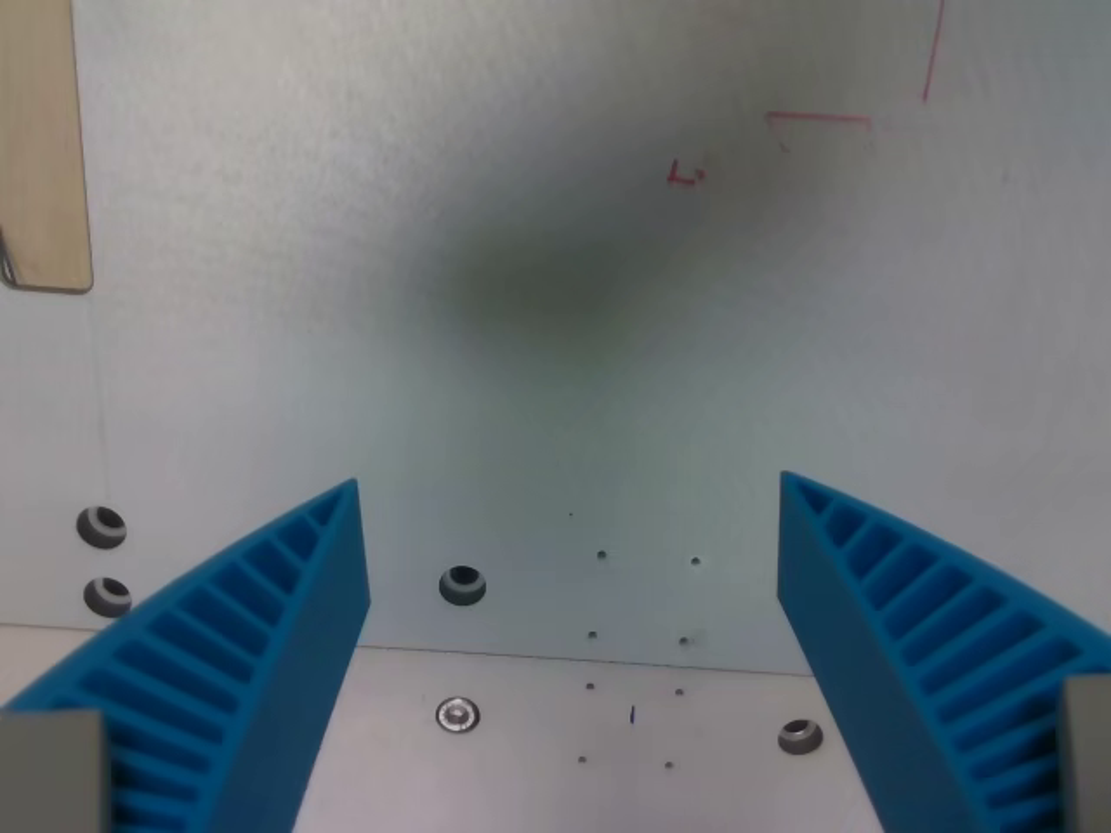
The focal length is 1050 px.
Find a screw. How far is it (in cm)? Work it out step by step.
Pixel: (459, 714)
Edge pixels: (436, 714), (479, 714)
Span in the image = 479 - 436 = 43 px
Actual span: about 1.8 cm
Depth = focal length * actual span / span in the image = 1050 * 1.8 / 43 = 44.0 cm
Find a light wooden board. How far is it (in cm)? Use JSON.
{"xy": [44, 146], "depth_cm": 33.9}
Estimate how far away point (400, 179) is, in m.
0.346
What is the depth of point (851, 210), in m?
0.353
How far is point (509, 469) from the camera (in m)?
0.391
